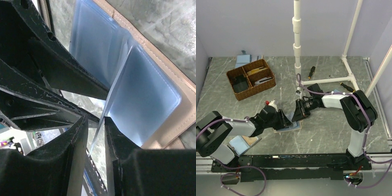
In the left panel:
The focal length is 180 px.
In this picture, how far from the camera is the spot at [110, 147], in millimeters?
80 mm

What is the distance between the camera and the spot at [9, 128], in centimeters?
261 cm

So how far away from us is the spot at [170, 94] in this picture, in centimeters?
12 cm

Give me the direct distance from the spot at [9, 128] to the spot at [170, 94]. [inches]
113 in

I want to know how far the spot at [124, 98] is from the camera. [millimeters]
165 mm

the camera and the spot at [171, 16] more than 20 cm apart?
nope

